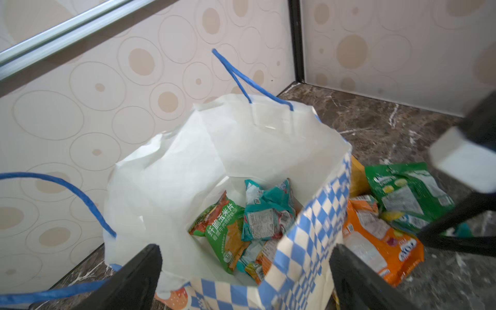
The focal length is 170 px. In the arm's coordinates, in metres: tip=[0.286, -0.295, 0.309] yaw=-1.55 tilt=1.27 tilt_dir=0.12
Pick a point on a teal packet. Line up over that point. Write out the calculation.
Teal packet: at (269, 210)
Going straight down, the gripper lands at: (262, 270)
Error right in the image: about -0.021 m, ignoring height (the point only appears right of the landing spot because of the viewpoint)
Error up in the image: about 0.141 m
Image right, in the arm's axes = (cos(yaw), sin(yaw)) = (cos(-1.55), sin(-1.55)) = (0.021, -1.000)
Image up, in the arm's axes = (-sin(yaw), cos(yaw)) = (1.000, 0.021)
Move = error right * image right + error up * image up = -0.021 * (0.021, -1.000) + 0.141 * (1.000, 0.021) = (0.141, 0.024) m
Goal = tip + move = (0.286, -0.295) + (0.141, 0.024) = (0.427, -0.271) m
Length of the move = sqrt(0.141^2 + 0.024^2) = 0.143 m
Lined up to begin with (within 0.02 m)? 0.143 >= 0.02, so no
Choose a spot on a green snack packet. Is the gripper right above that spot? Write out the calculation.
Green snack packet: at (217, 224)
Going straight down, the gripper lands at: (262, 270)
Error right in the image: about -0.141 m
Error up in the image: about 0.139 m
Image right, in the arm's axes = (cos(yaw), sin(yaw)) = (cos(-1.55), sin(-1.55)) = (0.021, -1.000)
Image up, in the arm's axes = (-sin(yaw), cos(yaw)) = (1.000, 0.021)
Move = error right * image right + error up * image up = -0.141 * (0.021, -1.000) + 0.139 * (1.000, 0.021) = (0.136, 0.144) m
Goal = tip + move = (0.286, -0.295) + (0.136, 0.144) = (0.422, -0.151) m
Length of the move = sqrt(0.136^2 + 0.144^2) = 0.198 m
Lined up (within 0.02 m)? 0.198 >= 0.02, so no
